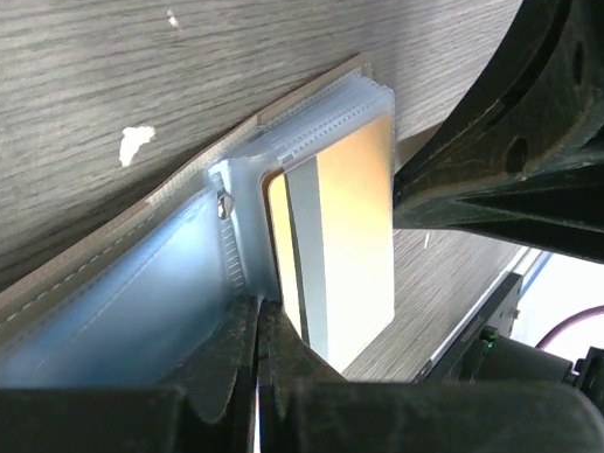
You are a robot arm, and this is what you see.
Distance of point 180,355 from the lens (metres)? 0.124
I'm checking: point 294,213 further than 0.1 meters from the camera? yep
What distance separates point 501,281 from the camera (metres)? 0.415
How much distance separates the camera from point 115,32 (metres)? 0.097
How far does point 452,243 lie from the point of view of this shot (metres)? 0.294
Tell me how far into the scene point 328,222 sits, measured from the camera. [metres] 0.146
